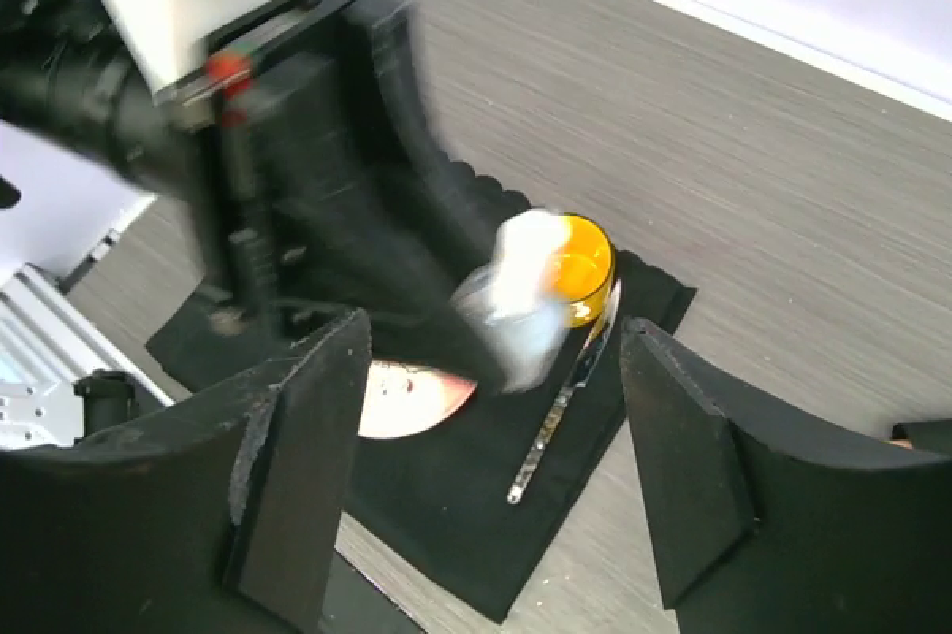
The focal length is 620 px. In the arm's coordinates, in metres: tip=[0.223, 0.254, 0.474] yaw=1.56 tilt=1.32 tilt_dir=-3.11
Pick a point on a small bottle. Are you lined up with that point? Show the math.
Small bottle: pixel (506, 300)
Spot straight below the gripper: (521, 385)
Gap right in the picture: about -0.002 m
Gap up in the picture: about 0.020 m
Picture right, in the arm's axes = (cos(yaw), sin(yaw)) = (cos(1.56), sin(1.56)) = (0.011, 1.000)
Picture up, in the arm's axes = (-sin(yaw), cos(yaw)) = (-1.000, 0.011)
Move = gap right * picture right + gap up * picture up = -0.002 * (0.011, 1.000) + 0.020 * (-1.000, 0.011) = (-0.020, -0.002) m
Target = tip + move = (0.223, 0.254) + (-0.020, -0.002) = (0.203, 0.252) m
Length of the move = sqrt((-0.020)^2 + (-0.002)^2) = 0.02010 m
Lined up (within 0.02 m)? 0.02010 >= 0.02, so no
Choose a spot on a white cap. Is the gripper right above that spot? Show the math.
White cap: pixel (534, 236)
Spot straight below the gripper: (521, 385)
Gap right in the picture: about 0.009 m
Gap up in the picture: about 0.030 m
Picture right, in the arm's axes = (cos(yaw), sin(yaw)) = (cos(1.56), sin(1.56)) = (0.011, 1.000)
Picture up, in the arm's axes = (-sin(yaw), cos(yaw)) = (-1.000, 0.011)
Move = gap right * picture right + gap up * picture up = 0.009 * (0.011, 1.000) + 0.030 * (-1.000, 0.011) = (-0.030, 0.009) m
Target = tip + move = (0.223, 0.254) + (-0.030, 0.009) = (0.193, 0.263) m
Length of the move = sqrt((-0.030)^2 + 0.009^2) = 0.031 m
Lined up (within 0.02 m)? 0.031 >= 0.02, so no
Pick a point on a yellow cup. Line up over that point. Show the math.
Yellow cup: pixel (583, 281)
Spot straight below the gripper: (521, 385)
Gap right in the picture: about 0.016 m
Gap up in the picture: about 0.178 m
Picture right, in the arm's axes = (cos(yaw), sin(yaw)) = (cos(1.56), sin(1.56)) = (0.011, 1.000)
Picture up, in the arm's axes = (-sin(yaw), cos(yaw)) = (-1.000, 0.011)
Move = gap right * picture right + gap up * picture up = 0.016 * (0.011, 1.000) + 0.178 * (-1.000, 0.011) = (-0.178, 0.018) m
Target = tip + move = (0.223, 0.254) + (-0.178, 0.018) = (0.045, 0.272) m
Length of the move = sqrt((-0.178)^2 + 0.018^2) = 0.179 m
Lined up to begin with (within 0.02 m)? 0.179 >= 0.02, so no
